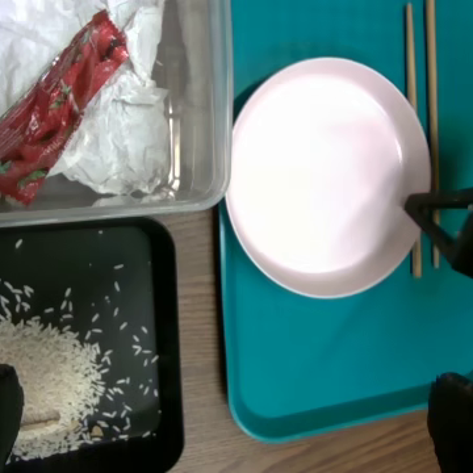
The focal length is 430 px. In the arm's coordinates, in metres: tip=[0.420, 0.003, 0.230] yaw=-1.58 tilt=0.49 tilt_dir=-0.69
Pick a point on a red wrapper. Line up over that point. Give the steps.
Red wrapper: pixel (17, 149)
Going straight down, the gripper lands at: (125, 258)
Error right in the picture ≈ -0.064 m
Error up in the picture ≈ 0.071 m
Picture right, in the arm's axes = (cos(yaw), sin(yaw)) = (cos(-1.58), sin(-1.58)) = (-0.009, -1.000)
Picture up, in the arm's axes = (-sin(yaw), cos(yaw)) = (1.000, -0.009)
Move = error right × picture right + error up × picture up = -0.064 × (-0.009, -1.000) + 0.071 × (1.000, -0.009) = (0.072, 0.063) m
Goal = tip + move = (0.420, 0.003) + (0.072, 0.063) = (0.492, 0.066) m
Length of the move = √(0.072² + 0.063²) = 0.096 m
Lined up before the move (within 0.02 m)? 0.096 ≥ 0.02, so no
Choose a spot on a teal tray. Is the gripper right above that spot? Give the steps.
Teal tray: pixel (335, 361)
Going straight down, the gripper lands at: (125, 258)
Error right in the picture ≈ 0.185 m
Error up in the picture ≈ -0.101 m
Picture right, in the arm's axes = (cos(yaw), sin(yaw)) = (cos(-1.58), sin(-1.58)) = (-0.009, -1.000)
Picture up, in the arm's axes = (-sin(yaw), cos(yaw)) = (1.000, -0.009)
Move = error right × picture right + error up × picture up = 0.185 × (-0.009, -1.000) + (-0.101) × (1.000, -0.009) = (-0.103, -0.184) m
Goal = tip + move = (0.420, 0.003) + (-0.103, -0.184) = (0.317, -0.181) m
Length of the move = √((-0.103)² + (-0.184)²) = 0.211 m
Lined up (within 0.02 m)? 0.211 ≥ 0.02, so no
